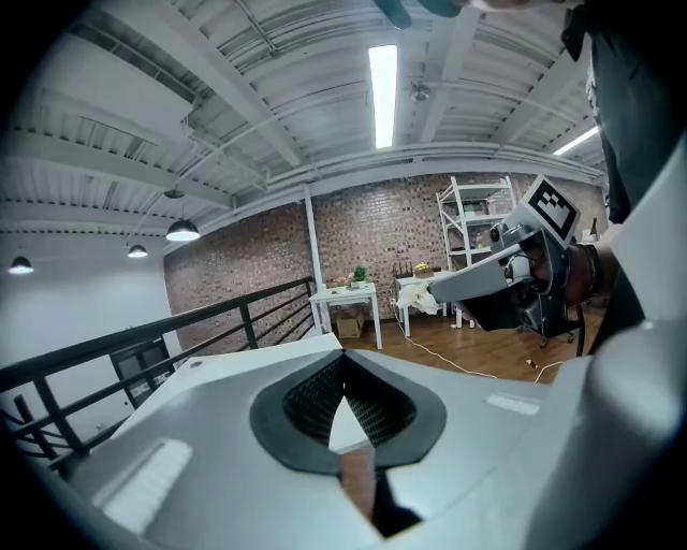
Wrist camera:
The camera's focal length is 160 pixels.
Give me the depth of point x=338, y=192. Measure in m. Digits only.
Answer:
2.62
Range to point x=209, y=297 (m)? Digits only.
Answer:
3.28
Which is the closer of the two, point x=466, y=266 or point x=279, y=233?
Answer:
point x=466, y=266
